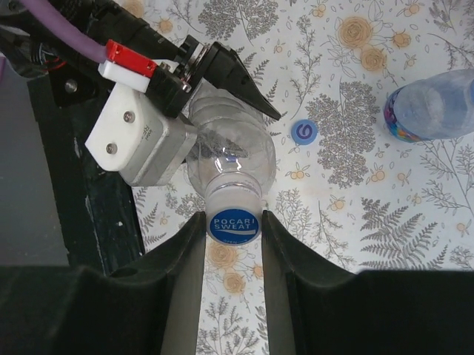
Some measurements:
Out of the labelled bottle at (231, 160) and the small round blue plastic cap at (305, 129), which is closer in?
labelled bottle

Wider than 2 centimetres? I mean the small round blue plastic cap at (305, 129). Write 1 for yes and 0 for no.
1

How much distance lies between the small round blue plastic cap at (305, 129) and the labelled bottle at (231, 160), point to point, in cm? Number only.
22.1

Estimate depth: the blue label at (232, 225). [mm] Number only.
142

